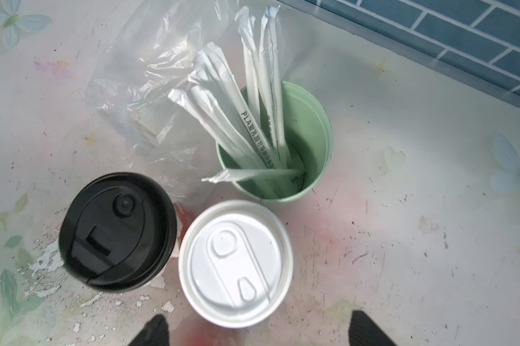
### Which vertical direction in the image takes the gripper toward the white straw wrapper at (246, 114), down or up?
Up.

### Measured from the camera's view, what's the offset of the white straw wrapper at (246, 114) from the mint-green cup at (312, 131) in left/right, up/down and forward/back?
2.9 inches left, 0.2 inches up, 1.9 inches back.

